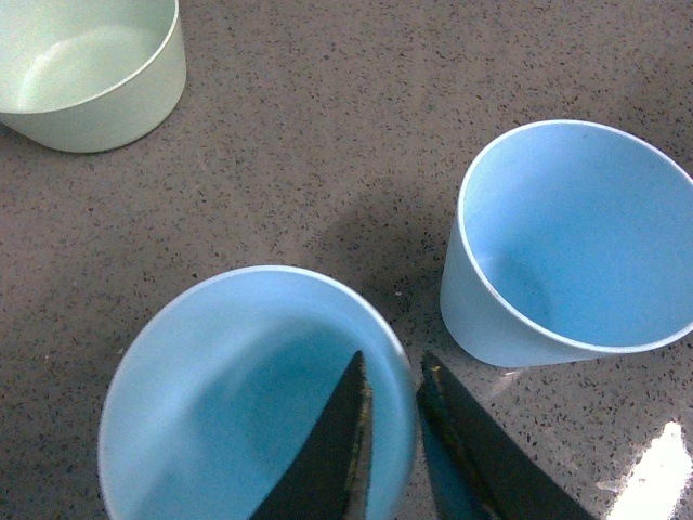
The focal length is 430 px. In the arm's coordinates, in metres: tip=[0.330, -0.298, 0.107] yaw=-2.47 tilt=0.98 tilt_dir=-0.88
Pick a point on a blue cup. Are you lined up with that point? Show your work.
Blue cup: pixel (220, 390)
Where the gripper would land if it went straight down: (383, 357)
Offset right in the image ≈ -0.051 m
Offset up in the image ≈ 0.000 m
Image right, in the arm's axes = (cos(yaw), sin(yaw)) = (cos(-2.47), sin(-2.47)) = (-0.783, -0.622)
Image up, in the arm's axes = (-sin(yaw), cos(yaw)) = (0.622, -0.783)
Move = offset right × image right + offset up × image up = -0.051 × (-0.783, -0.622) + 0.000 × (0.622, -0.783) = (0.040, 0.032) m
New position = tip + move = (0.330, -0.298) + (0.040, 0.032) = (0.370, -0.266) m
Length of the move = √(0.040² + 0.032²) = 0.051 m
Lined up (within 0.02 m)? 0.051 ≥ 0.02, so no
